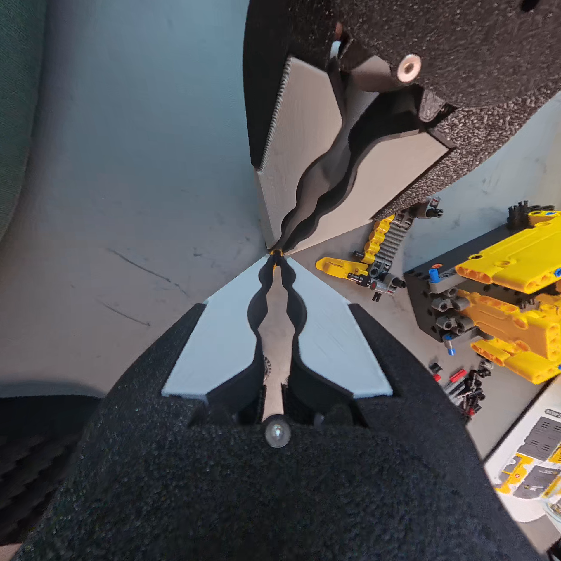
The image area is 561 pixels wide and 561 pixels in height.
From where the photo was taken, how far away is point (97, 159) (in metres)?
0.14

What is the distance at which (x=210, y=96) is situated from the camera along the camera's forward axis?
0.14 metres

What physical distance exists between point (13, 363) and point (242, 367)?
199 millimetres

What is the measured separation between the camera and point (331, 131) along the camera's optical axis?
86 millimetres

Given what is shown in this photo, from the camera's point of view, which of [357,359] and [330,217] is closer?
[357,359]

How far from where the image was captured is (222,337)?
0.08m

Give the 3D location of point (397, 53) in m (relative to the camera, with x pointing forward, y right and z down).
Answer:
(0.063, 0.032, -0.061)

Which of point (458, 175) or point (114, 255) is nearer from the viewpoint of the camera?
point (458, 175)

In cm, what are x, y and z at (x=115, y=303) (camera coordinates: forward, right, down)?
(16.2, -11.3, 1.6)

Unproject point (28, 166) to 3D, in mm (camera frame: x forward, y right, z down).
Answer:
(133, -142, -64)

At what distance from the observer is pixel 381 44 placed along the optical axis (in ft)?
0.20

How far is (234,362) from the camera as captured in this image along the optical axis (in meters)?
0.07

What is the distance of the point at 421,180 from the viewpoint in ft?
0.32

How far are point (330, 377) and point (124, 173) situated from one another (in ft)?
0.52

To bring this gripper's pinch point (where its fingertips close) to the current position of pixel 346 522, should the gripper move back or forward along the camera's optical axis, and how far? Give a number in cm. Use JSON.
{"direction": "back", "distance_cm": 11.3}

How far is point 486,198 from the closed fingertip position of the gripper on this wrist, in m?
0.17

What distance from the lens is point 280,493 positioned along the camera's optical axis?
4.3cm

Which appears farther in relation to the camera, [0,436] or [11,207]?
[0,436]

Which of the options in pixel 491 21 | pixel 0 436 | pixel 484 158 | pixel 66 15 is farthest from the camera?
pixel 0 436

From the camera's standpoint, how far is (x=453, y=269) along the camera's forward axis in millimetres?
162

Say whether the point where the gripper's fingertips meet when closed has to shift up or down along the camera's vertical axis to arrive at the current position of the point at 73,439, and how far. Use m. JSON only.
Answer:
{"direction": "down", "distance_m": 0.125}

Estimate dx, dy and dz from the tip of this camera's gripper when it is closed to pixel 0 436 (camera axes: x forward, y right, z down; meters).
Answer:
(0.003, -0.185, 0.118)

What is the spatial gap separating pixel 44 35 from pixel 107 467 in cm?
19.4

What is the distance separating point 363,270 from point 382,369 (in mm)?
117

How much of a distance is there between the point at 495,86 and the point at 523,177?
0.17 m

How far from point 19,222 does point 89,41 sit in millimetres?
107

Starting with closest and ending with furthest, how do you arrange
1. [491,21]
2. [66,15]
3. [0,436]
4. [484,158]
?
[491,21], [484,158], [66,15], [0,436]
